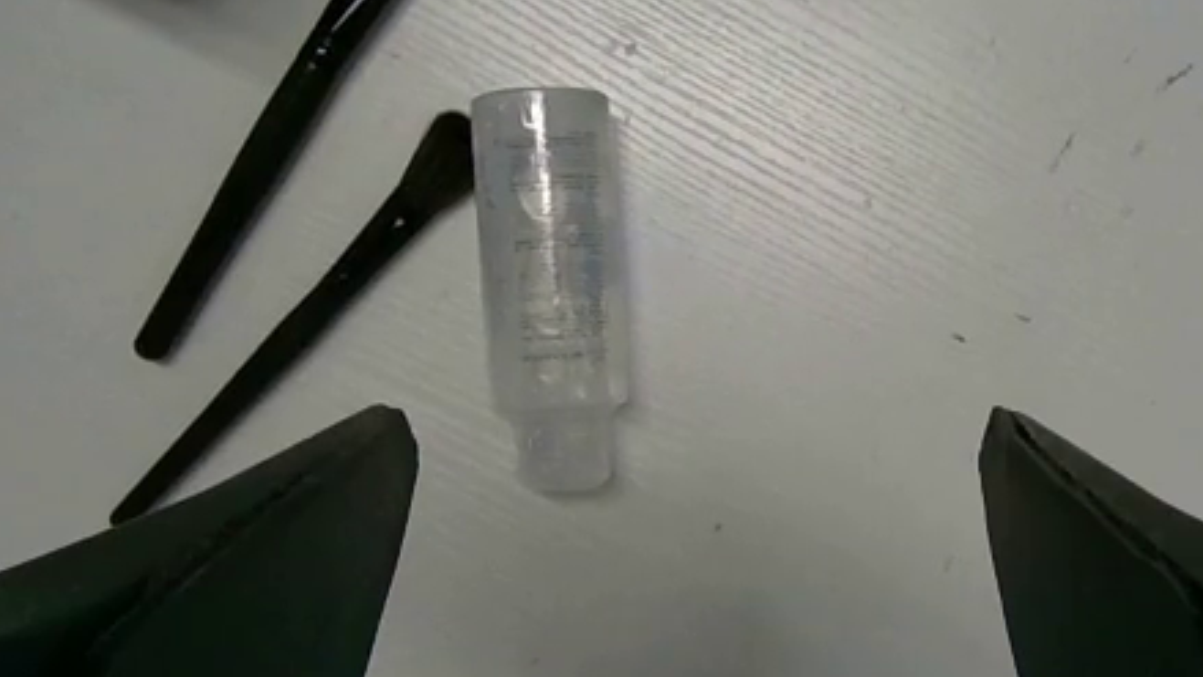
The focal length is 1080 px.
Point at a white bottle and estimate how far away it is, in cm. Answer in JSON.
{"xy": [541, 143], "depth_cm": 30.6}
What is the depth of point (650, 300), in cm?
34.6
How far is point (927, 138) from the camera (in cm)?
34.7
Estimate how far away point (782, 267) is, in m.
0.347
